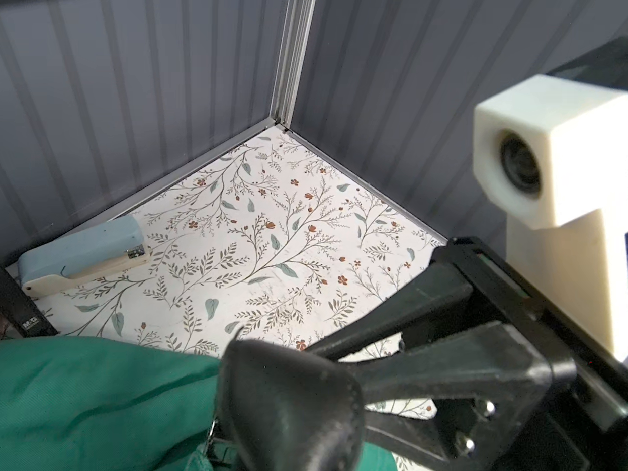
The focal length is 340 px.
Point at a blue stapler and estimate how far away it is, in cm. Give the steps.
Position in the image: (102, 250)
Edges: (73, 233), (89, 280)
Size in the image = sqrt((89 - 73)^2 + (280 - 233)^2) = 50 px
Real size: about 6.2 cm
Depth = focal length * real size / size in the image = 340 * 6.2 / 50 = 42.2 cm
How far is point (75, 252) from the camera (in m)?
0.42
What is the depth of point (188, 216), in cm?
55.6
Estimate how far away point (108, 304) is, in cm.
44.7
